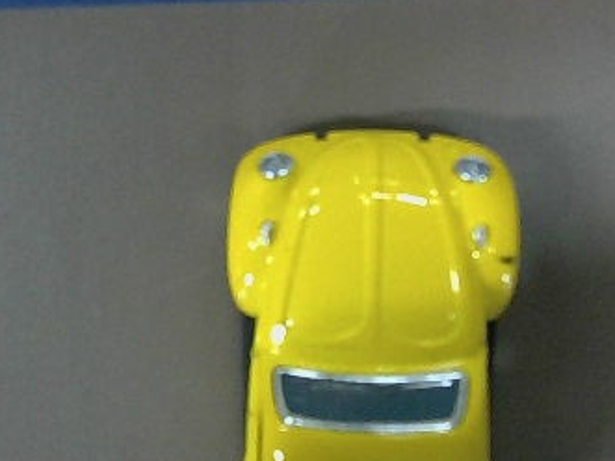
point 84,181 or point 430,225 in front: point 430,225
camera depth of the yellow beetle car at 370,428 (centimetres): 13.3
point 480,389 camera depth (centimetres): 13.5
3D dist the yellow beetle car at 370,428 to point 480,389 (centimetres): 1.9
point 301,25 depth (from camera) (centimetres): 15.2
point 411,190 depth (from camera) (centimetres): 13.7
